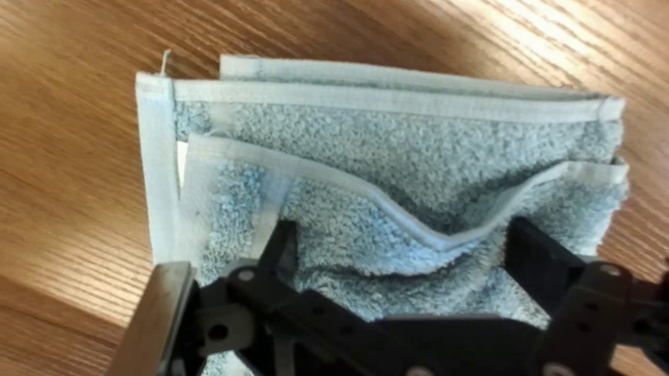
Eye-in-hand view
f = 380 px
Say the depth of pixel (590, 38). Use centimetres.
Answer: 13.4 cm
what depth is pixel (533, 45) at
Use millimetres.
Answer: 135 mm
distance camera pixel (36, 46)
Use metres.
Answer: 0.137 m
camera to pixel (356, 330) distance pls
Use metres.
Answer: 0.082 m
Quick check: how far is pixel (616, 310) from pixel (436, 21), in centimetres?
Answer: 10.1 cm
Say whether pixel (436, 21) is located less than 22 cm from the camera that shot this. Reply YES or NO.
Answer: YES
